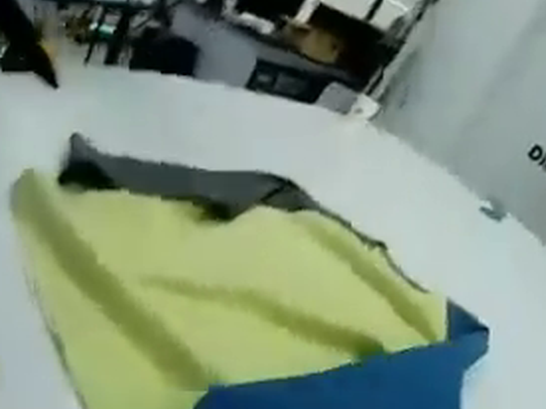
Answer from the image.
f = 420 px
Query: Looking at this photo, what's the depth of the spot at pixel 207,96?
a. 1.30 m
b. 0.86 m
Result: b.
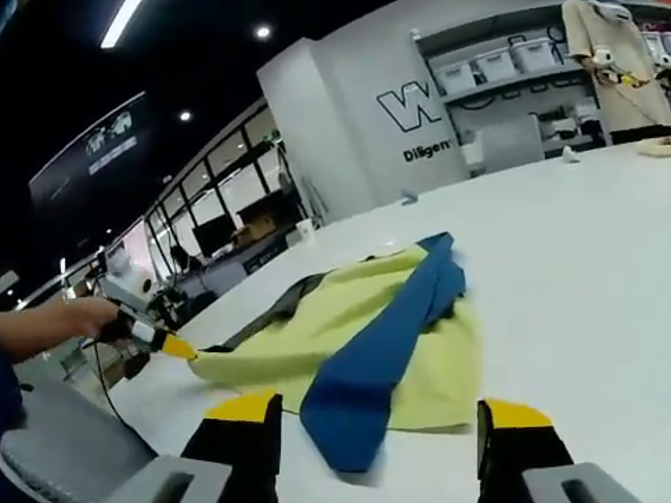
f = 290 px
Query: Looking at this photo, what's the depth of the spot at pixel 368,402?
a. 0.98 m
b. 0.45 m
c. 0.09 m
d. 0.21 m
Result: d.
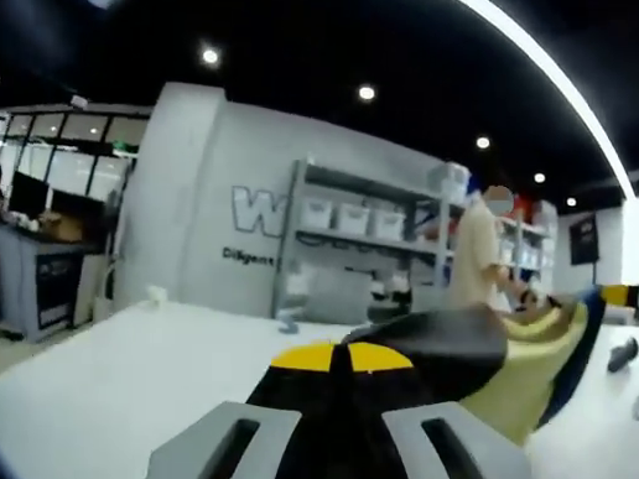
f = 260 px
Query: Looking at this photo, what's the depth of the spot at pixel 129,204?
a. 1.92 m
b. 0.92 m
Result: a.
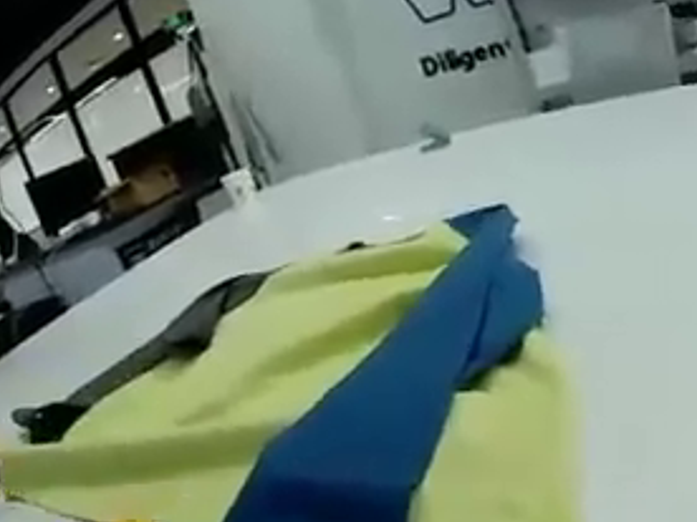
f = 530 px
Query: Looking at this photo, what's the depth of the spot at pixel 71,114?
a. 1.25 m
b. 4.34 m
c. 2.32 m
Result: b.
